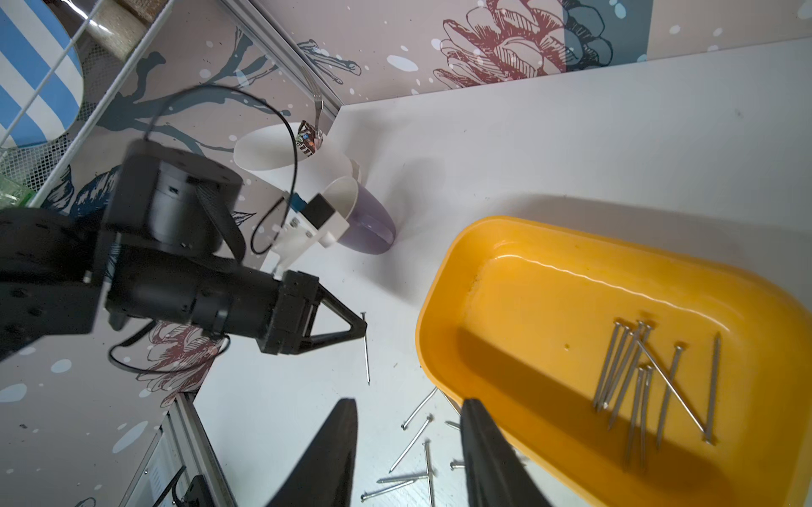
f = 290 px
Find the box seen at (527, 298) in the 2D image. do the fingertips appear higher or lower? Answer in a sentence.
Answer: The fingertips are lower in the 2D image.
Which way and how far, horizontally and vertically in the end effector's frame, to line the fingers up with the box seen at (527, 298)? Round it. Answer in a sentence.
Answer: It's 5 inches right and 3 inches down.
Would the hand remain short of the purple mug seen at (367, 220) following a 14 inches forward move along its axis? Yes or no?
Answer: No.
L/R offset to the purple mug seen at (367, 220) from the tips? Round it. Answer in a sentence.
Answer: It's 2 inches left.
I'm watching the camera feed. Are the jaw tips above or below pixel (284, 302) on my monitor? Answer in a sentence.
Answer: The jaw tips appear below pixel (284, 302) in the image.
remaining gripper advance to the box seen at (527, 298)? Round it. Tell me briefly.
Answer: 7 inches forward.
